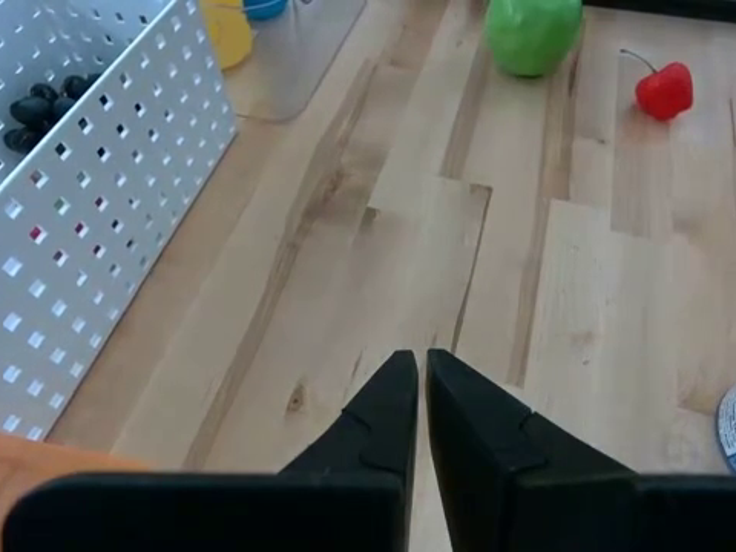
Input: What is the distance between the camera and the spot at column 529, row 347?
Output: Estimated at 30.5 cm.
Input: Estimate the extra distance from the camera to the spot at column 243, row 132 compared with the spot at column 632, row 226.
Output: 6.9 cm.
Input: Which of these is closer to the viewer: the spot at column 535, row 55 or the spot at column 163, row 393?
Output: Should be the spot at column 163, row 393.
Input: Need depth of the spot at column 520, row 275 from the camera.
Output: Looks like 33.4 cm.
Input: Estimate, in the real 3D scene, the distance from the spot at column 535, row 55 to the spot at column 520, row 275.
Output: It comes to 20.8 cm.
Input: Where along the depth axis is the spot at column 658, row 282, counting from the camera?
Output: It's about 32.6 cm away.
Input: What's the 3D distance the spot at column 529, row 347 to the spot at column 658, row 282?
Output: About 10.4 cm apart.
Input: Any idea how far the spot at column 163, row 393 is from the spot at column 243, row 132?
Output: Just about 22.9 cm.
